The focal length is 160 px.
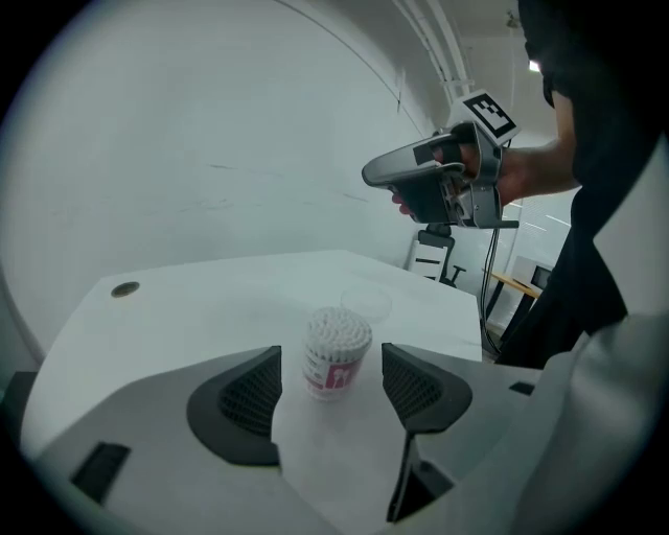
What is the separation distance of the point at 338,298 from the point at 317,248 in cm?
62.8

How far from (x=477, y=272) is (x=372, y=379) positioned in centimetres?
283.0

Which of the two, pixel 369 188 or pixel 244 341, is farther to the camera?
pixel 369 188

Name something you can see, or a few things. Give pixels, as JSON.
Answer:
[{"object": "clear round lid", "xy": [366, 304]}, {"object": "cotton swab container", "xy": [338, 353]}]

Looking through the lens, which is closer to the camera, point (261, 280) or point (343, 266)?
point (261, 280)

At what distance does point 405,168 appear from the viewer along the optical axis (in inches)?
5.45

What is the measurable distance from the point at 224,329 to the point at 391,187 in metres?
0.295

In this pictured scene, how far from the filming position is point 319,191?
0.806 metres

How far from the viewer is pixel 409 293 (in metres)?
0.412

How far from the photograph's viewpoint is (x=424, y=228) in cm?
215.2

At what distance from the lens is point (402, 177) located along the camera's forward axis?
5.79 inches

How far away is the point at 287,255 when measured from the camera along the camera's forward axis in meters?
0.555

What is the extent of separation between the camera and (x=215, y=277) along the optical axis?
312mm

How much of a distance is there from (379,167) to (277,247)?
0.682 meters

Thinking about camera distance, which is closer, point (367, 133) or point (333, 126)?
point (333, 126)

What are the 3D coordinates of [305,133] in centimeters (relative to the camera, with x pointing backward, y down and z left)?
(-62.6, -66.1, 14.2)

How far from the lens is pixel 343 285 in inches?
15.57

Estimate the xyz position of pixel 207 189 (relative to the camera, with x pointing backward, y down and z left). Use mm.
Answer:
(-456, -292, 471)
